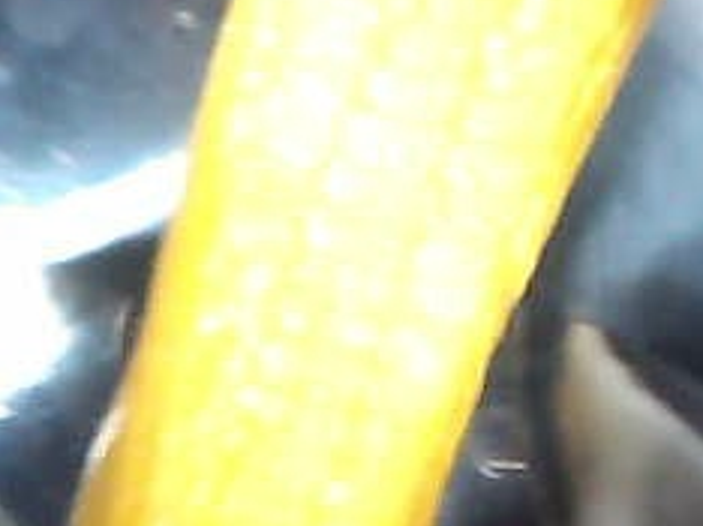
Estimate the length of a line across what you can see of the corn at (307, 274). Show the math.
Physical size ≈ 2.7 cm
Edge pixels: (173, 230), (497, 338)
Apparent size = √((497 − 173)² + (338 − 230)²) = 342 px
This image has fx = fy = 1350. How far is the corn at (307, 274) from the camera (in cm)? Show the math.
Depth = focal length × physical size / apparent size = 1350 × 2.7 / 342 = 10.7 cm
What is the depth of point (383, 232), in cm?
10.5
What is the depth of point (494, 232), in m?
0.105
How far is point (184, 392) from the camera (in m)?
0.106
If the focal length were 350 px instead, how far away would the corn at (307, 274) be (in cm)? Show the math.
Depth = focal length × physical size / apparent size = 350 × 2.7 / 342 = 2.8 cm
